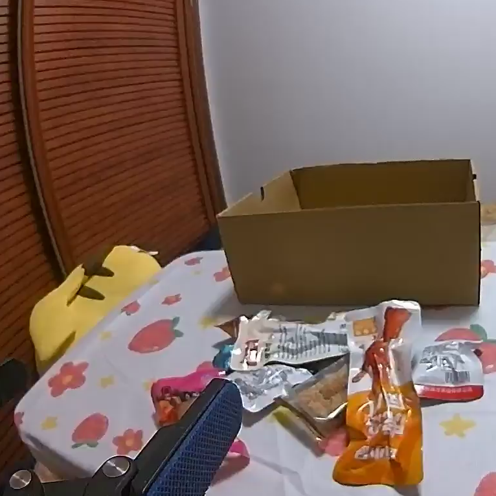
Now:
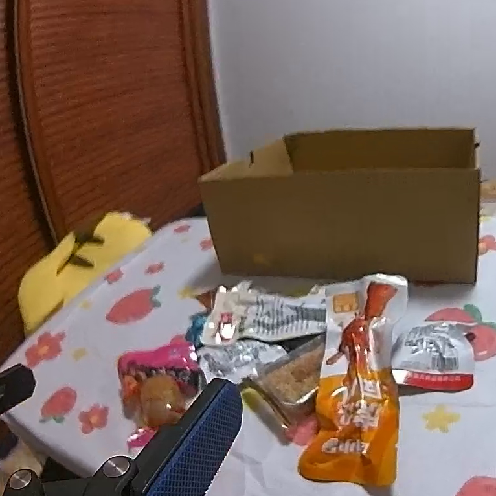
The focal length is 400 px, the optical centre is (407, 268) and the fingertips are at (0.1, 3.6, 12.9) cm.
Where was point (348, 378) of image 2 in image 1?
[373, 393]
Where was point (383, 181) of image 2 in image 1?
[393, 216]
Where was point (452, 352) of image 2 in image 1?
[463, 367]
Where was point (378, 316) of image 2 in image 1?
[395, 338]
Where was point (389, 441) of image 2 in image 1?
[414, 446]
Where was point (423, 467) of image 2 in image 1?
[445, 467]
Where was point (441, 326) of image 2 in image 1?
[452, 344]
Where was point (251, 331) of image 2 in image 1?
[276, 356]
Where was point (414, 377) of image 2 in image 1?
[431, 390]
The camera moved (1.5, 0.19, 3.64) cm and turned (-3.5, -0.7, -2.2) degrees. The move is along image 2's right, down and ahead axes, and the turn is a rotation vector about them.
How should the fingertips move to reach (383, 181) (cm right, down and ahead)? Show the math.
In image 1: (393, 216)
Lens distortion: too large to triangulate
Depth ≈ 36.3 cm
Right of the camera = (x − centre x) × depth / focal length = (383 − 407) × 36.3 / 400 = -2.2 cm
Down from the camera = (y − centre y) × depth / focal length = (181 − 268) × 36.3 / 400 = -7.9 cm
From the fingertips = (right, down, depth) − fingertips = (-2.2, -7.9, 36.3) − (0.1, 3.6, 12.9) = (-2.3, -11.5, 23.4) cm
Between the fingers? no
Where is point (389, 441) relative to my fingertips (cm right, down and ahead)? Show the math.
In image 1: (414, 446)
Lens distortion: too large to triangulate
Depth ≈ 22.0 cm
Right of the camera ≈ -1.0 cm
Down from the camera ≈ 10.3 cm
From the fingertips = (right, down, depth) − fingertips = (-1.0, 10.3, 22.0) − (0.1, 3.6, 12.9) = (-1.1, 6.7, 9.1) cm
Between the fingers? no
